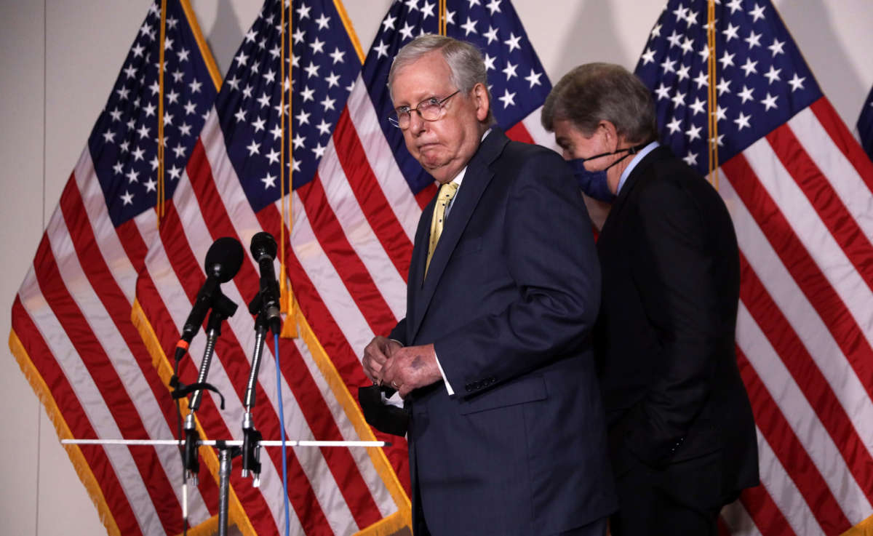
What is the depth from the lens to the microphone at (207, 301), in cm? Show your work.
Opposite edges: (219, 237), (181, 359)
Physical size across the line of sight: about 21.8 cm
Size in pixels = sqrt((219 - 181)^2 + (359 - 237)^2) = 128 px
Focal length: about 2290 px
Depth = focal length * physical size / size in pixels = 2290 * 21.8 / 128 = 390.0 cm
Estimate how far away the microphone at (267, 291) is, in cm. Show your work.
Opposite edges: (264, 231), (269, 332)
Physical size across the line of sight: about 17.1 cm
Size in pixels = sqrt((269 - 264)^2 + (332 - 231)^2) = 101 px
Depth = focal length * physical size / size in pixels = 2290 * 17.1 / 101 = 387.7 cm
